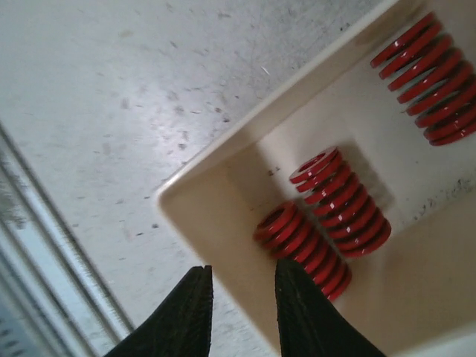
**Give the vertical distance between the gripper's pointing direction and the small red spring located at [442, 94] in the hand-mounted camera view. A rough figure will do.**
Up 49 mm.

